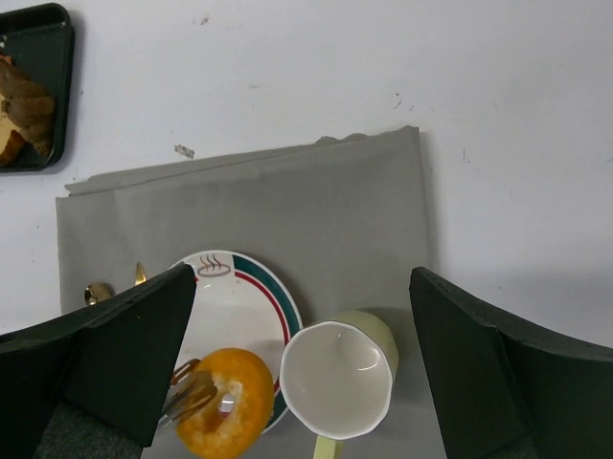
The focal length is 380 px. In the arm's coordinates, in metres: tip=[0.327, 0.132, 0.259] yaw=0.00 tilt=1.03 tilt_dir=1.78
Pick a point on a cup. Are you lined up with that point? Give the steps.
Cup: pixel (337, 383)
Spot straight below the gripper: (388, 274)
Offset right in the image ≈ -0.030 m
Offset up in the image ≈ -0.086 m
Image right, in the arm's axes = (cos(yaw), sin(yaw)) = (cos(0.00), sin(0.00)) = (1.000, 0.000)
Image up, in the arm's axes = (-sin(yaw), cos(yaw)) = (0.000, 1.000)
Move = offset right * image right + offset up * image up = -0.030 * (1.000, 0.000) + (-0.086) * (0.000, 1.000) = (-0.030, -0.086) m
New position = tip + move = (0.327, 0.132) + (-0.030, -0.086) = (0.297, 0.046) m
Length of the move = sqrt((-0.030)^2 + (-0.086)^2) = 0.091 m
Lined up (within 0.02 m)? 0.091 >= 0.02, so no
